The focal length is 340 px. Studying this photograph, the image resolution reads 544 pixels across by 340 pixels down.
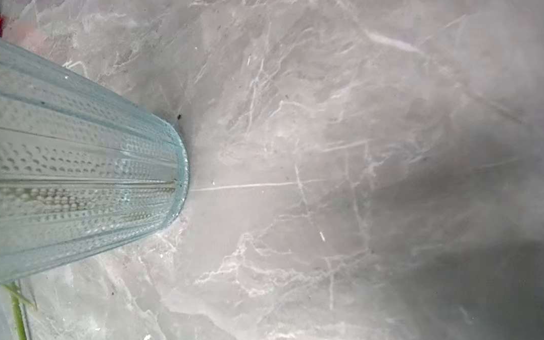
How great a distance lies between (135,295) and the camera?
8.19 inches

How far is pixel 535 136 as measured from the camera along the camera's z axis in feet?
0.364

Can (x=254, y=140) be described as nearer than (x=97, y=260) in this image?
Yes

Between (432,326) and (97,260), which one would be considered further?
(97,260)

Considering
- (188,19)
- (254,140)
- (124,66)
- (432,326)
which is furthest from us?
(124,66)

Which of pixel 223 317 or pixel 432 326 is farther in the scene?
pixel 223 317

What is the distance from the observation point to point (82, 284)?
0.241 meters

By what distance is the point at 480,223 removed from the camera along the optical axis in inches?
4.58

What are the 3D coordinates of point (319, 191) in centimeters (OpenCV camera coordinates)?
(2.0, 0.9, 14.6)

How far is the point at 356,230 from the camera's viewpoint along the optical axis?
0.137 m

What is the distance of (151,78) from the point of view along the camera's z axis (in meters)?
0.211

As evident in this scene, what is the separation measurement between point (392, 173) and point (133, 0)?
198 millimetres

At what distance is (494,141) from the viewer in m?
0.116

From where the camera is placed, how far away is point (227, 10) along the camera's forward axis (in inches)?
7.13

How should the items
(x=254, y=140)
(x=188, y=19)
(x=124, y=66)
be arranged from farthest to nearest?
(x=124, y=66) > (x=188, y=19) > (x=254, y=140)

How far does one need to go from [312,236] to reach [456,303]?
55 mm

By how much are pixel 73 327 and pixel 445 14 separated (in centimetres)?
29.5

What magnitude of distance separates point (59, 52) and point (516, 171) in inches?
12.46

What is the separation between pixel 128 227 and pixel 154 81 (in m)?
0.093

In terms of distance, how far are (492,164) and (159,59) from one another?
179 mm

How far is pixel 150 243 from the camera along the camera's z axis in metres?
0.202

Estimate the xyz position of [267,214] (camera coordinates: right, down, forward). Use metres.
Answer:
(-0.002, 0.020, 0.159)

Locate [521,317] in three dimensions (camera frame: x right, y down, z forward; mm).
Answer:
(76, 43, 108)
